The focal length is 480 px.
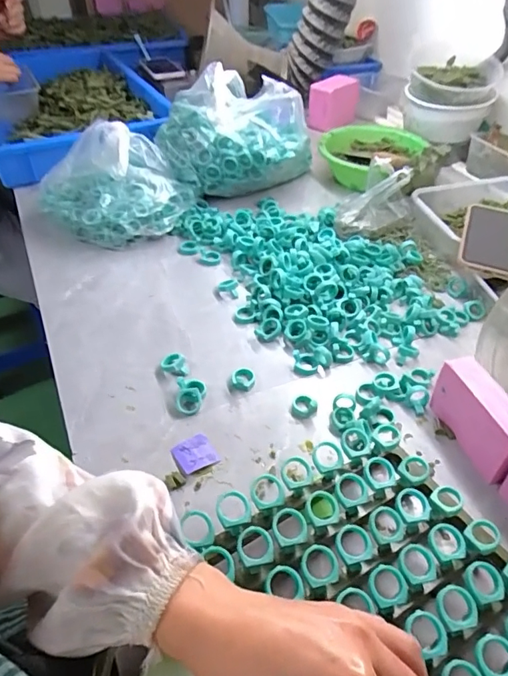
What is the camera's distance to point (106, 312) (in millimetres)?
650

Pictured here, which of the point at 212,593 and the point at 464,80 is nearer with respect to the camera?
the point at 212,593

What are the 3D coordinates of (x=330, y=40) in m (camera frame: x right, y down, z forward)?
(0.170, -0.659, 1.105)

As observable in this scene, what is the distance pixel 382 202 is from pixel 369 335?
26.7 centimetres

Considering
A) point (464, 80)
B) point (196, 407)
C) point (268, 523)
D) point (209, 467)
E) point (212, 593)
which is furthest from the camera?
point (464, 80)

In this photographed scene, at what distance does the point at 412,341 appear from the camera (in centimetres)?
59.4

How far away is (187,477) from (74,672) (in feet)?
0.591

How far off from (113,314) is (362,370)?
33.3 centimetres

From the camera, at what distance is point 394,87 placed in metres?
1.153

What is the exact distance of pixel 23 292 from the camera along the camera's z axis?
1.180 meters

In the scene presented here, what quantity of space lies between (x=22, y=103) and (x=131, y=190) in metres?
0.563

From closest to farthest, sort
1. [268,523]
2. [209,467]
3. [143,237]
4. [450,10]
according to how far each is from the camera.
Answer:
[268,523], [209,467], [143,237], [450,10]

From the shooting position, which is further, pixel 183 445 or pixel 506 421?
pixel 183 445

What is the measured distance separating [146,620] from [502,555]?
294 mm

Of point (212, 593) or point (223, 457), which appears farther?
point (223, 457)

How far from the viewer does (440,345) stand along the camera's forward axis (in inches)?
24.11

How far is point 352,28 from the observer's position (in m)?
1.139

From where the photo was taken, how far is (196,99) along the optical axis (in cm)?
83.1

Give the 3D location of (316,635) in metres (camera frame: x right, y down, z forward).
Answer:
(0.032, 0.154, 0.240)

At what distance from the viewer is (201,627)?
0.800 ft

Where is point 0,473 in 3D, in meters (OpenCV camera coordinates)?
(-0.153, 0.082, 0.289)

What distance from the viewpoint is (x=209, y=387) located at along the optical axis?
553mm

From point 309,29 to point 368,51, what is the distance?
263 millimetres
